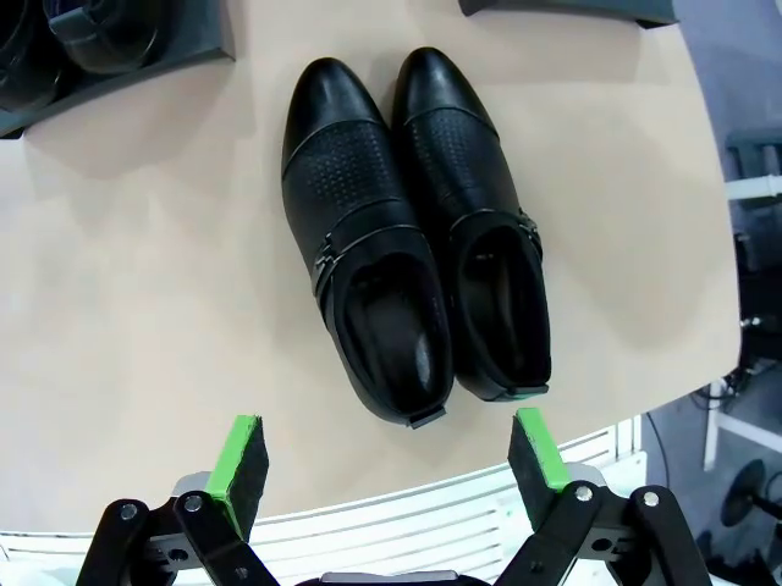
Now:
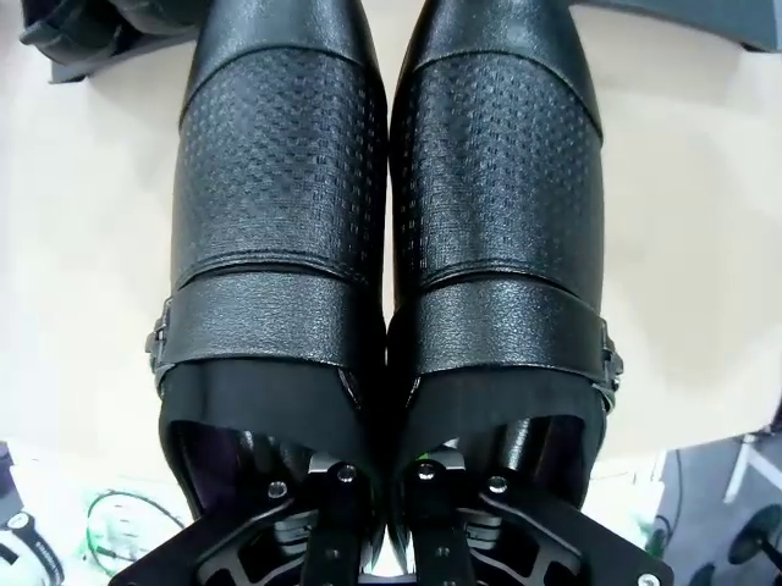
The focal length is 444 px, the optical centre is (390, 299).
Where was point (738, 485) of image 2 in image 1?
[714, 451]
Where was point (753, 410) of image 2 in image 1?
[717, 356]
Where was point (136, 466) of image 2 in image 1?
hidden
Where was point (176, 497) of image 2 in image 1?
hidden
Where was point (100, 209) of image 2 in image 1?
[49, 266]
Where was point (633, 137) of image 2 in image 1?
[553, 123]
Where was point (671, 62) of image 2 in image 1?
[577, 50]
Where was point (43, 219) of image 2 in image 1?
out of view
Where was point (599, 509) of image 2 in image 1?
hidden
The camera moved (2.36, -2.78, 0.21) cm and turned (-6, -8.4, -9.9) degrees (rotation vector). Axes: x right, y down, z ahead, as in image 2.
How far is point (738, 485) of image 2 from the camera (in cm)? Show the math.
Same point in image 1: (714, 451)
Lens distortion: too large to triangulate
Depth by eye ≈ 131.9 cm
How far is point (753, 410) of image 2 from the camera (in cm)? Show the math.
Same point in image 1: (717, 356)
Lens distortion: too large to triangulate
Depth by eye ≈ 35.9 cm
